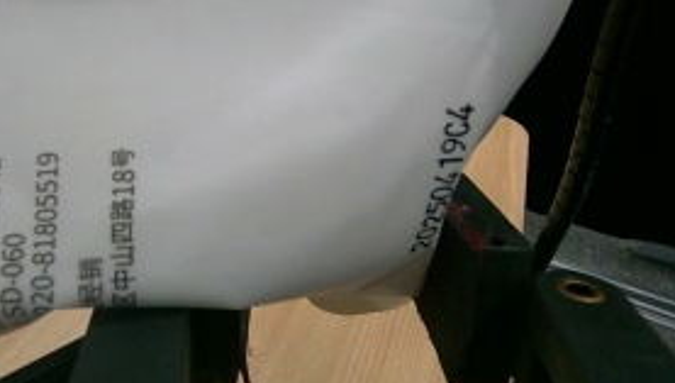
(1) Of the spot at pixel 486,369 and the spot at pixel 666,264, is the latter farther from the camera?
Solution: Yes.
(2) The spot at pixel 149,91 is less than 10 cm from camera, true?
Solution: Yes.
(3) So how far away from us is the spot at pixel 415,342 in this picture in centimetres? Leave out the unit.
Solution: 22.9
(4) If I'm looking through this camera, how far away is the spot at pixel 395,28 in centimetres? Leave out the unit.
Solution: 6.0
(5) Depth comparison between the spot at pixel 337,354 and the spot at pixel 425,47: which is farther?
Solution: spot at pixel 337,354
